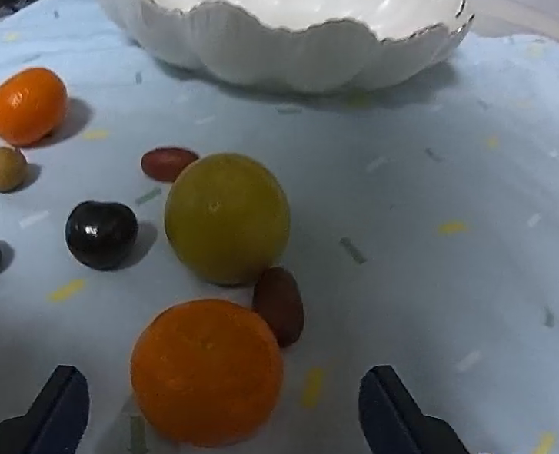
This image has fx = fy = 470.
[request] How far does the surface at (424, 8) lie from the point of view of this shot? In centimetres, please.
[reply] 35.0 cm
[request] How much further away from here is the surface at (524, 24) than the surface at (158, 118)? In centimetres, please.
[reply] 18.1 cm
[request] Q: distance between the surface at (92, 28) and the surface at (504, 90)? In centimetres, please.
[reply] 35.2 cm
